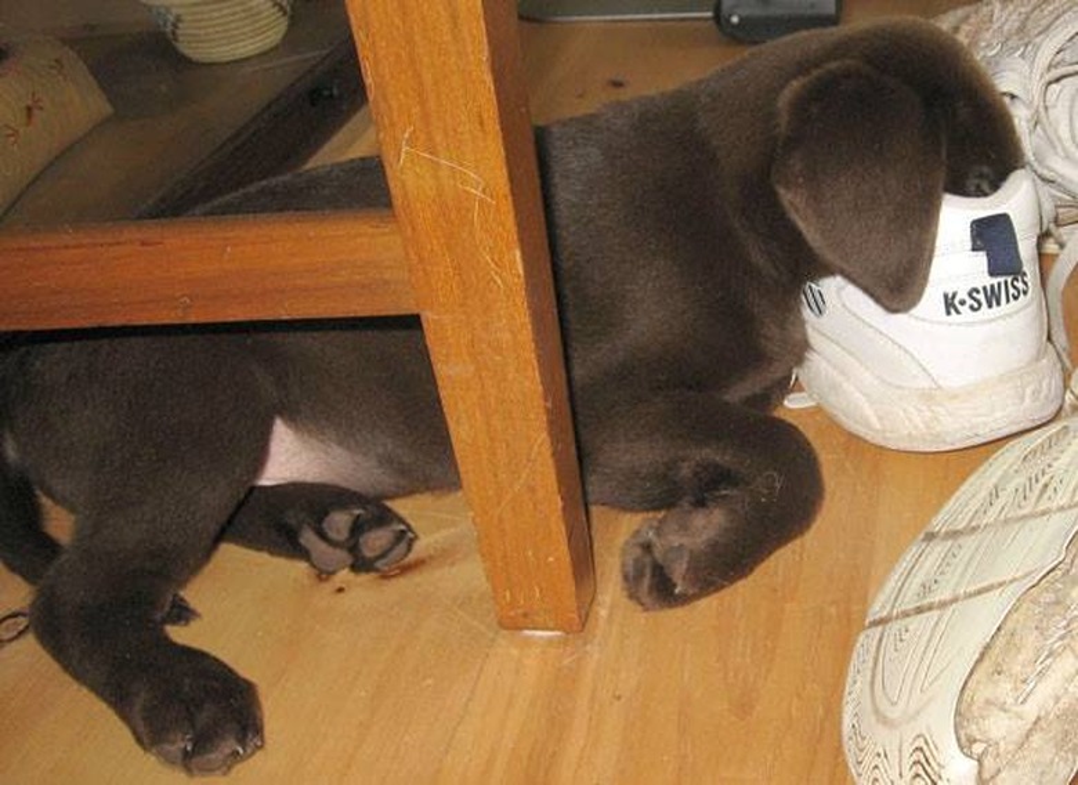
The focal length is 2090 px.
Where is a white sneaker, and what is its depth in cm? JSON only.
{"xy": [944, 336], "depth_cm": 87.0}
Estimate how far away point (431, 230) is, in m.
0.73
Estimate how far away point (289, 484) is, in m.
0.94
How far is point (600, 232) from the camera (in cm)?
89.1
